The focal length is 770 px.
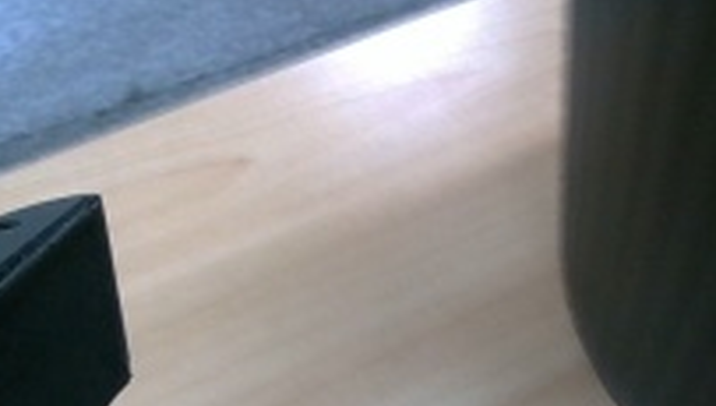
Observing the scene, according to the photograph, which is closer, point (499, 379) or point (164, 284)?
point (499, 379)

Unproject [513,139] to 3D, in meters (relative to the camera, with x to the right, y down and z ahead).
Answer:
(0.057, -0.023, 0.277)

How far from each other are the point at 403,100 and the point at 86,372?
0.229 m

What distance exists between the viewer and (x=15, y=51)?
132.0 cm

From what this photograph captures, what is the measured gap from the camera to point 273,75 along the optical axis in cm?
31.4

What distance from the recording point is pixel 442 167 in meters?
0.274

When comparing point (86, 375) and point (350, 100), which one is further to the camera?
point (350, 100)

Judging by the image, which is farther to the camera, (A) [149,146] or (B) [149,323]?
(A) [149,146]

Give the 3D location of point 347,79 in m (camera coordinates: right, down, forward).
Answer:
(-0.003, -0.049, 0.308)

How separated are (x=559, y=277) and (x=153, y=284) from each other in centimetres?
13.4

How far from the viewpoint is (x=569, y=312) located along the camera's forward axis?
233 mm

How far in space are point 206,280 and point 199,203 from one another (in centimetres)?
3.3

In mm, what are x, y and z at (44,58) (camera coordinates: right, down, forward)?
(-495, -229, 1301)

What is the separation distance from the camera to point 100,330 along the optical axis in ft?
0.270

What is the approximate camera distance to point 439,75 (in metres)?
0.302

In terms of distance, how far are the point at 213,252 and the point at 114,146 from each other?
0.067m

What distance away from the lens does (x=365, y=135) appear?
11.36 inches

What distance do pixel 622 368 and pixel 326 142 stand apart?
140 mm

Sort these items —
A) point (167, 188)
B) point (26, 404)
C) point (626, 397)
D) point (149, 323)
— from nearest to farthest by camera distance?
1. point (26, 404)
2. point (626, 397)
3. point (149, 323)
4. point (167, 188)

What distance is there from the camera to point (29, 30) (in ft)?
4.424

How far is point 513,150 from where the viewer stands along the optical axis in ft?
0.902

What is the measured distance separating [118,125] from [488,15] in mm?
960

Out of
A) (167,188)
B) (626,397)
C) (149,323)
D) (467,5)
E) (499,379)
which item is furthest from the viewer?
(467,5)
